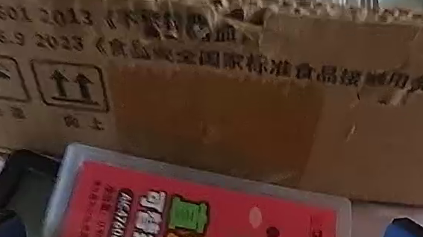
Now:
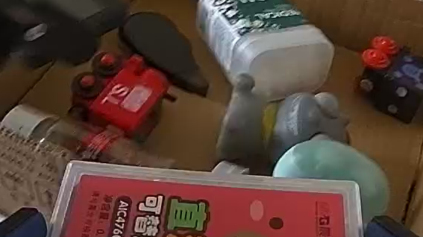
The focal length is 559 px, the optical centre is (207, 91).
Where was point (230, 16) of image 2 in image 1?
out of view
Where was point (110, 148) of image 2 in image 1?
out of view
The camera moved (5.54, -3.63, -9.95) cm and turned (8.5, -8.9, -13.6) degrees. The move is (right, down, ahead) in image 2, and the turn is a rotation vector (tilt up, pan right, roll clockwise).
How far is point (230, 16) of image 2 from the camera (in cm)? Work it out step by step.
Same point in image 1: out of view, so can't triangulate
Estimated depth: about 35.4 cm
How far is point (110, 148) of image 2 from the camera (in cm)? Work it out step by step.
Same point in image 1: out of view, so can't triangulate
Estimated depth: about 26.0 cm
